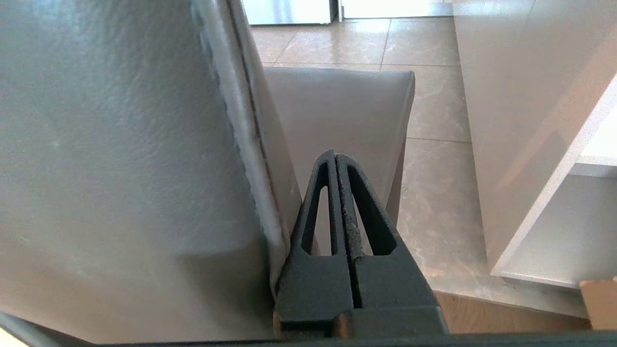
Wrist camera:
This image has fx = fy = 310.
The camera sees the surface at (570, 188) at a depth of 30.0 inches.
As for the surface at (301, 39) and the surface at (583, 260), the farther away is the surface at (301, 39).
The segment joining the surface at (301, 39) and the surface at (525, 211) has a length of 64.1 inches.
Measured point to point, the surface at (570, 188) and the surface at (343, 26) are 60.8 inches apart.
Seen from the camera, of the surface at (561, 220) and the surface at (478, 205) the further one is the surface at (478, 205).
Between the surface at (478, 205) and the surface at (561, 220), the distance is 8.2 inches.
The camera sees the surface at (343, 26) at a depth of 74.8 inches.
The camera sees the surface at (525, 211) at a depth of 23.6 inches.
